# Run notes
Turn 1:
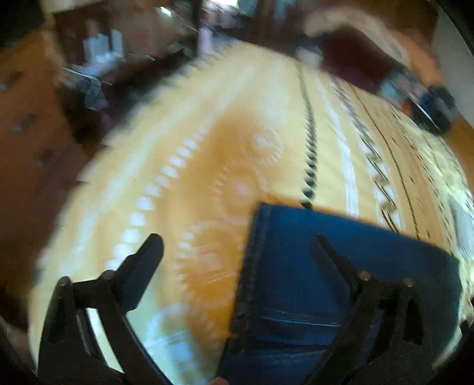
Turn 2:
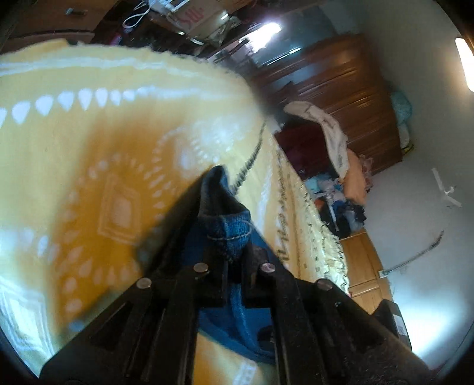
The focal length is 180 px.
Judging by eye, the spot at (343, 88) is 168 centimeters from the camera.
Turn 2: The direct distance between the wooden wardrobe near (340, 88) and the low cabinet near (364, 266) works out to 202 centimeters.
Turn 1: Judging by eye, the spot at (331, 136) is 39 centimeters from the camera.
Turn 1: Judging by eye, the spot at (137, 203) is 21 centimeters from the camera.
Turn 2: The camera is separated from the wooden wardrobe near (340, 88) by 169 centimeters.
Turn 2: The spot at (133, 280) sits 8 centimeters from the camera.
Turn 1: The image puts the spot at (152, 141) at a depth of 27 centimeters.
